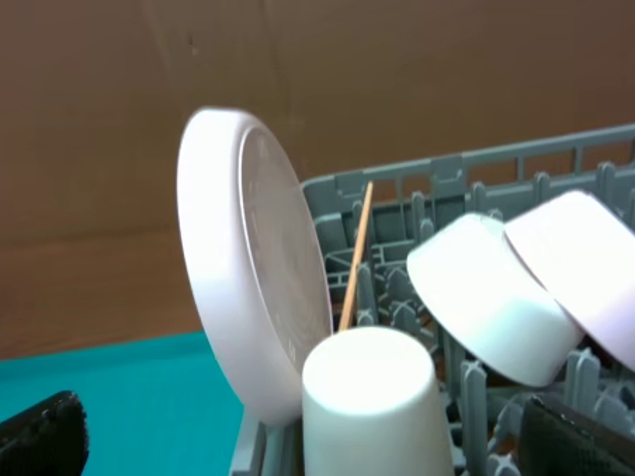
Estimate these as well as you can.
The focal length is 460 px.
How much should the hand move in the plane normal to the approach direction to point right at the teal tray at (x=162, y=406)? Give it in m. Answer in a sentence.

The sideways and vertical offset from the gripper's axis to the teal tray at (x=162, y=406) is 0.115 metres left and 0.200 metres down.

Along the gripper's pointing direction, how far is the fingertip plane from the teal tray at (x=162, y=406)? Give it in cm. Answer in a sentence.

In the gripper's forward direction, the gap from the tips to the teal tray at (x=162, y=406) measures 21.4 centimetres.

